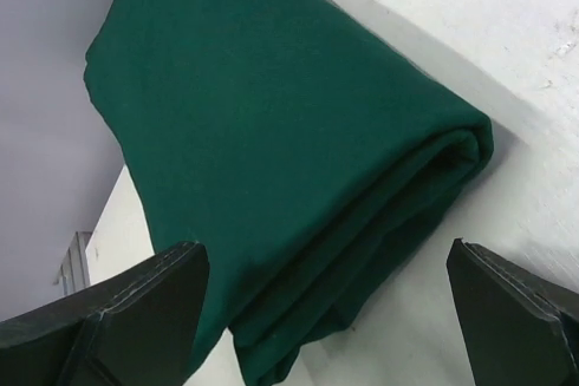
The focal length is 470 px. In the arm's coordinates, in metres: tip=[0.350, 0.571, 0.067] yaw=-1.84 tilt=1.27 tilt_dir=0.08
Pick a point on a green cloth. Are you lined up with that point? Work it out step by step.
Green cloth: pixel (287, 144)
Spot straight below the gripper: (347, 249)
Error right in the picture ≈ -0.018 m
Error up in the picture ≈ 0.039 m
Picture right, in the arm's axes = (cos(yaw), sin(yaw)) = (cos(-1.84), sin(-1.84)) = (-0.266, -0.964)
Picture up, in the arm's axes = (-sin(yaw), cos(yaw)) = (0.964, -0.266)
Move = error right × picture right + error up × picture up = -0.018 × (-0.266, -0.964) + 0.039 × (0.964, -0.266) = (0.042, 0.007) m
Goal = tip + move = (0.350, 0.571) + (0.042, 0.007) = (0.392, 0.578) m
Length of the move = √(0.042² + 0.007²) = 0.043 m
Lined up (within 0.02 m)? 0.043 ≥ 0.02, so no
